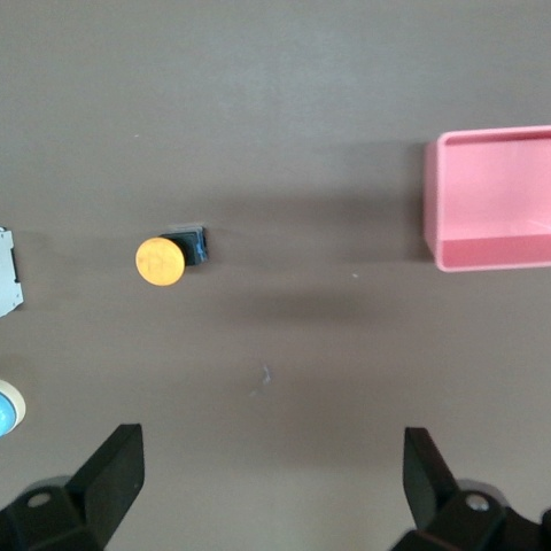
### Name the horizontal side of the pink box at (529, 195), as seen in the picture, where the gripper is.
Left

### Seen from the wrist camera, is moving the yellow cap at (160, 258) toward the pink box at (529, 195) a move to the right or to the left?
Right

